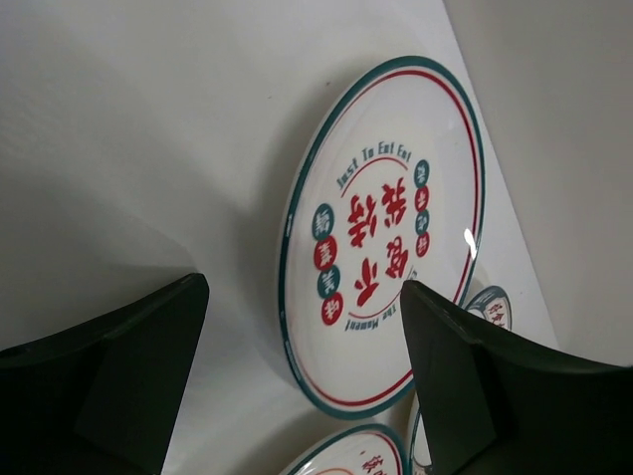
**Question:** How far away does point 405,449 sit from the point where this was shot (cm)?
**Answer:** Approx. 28.3cm

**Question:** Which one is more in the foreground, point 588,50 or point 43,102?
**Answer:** Point 43,102

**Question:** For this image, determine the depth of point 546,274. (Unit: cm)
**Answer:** Approx. 50.6cm

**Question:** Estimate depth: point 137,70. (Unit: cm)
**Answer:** Approx. 12.0cm

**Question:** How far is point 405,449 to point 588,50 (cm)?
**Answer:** Approx. 28.6cm

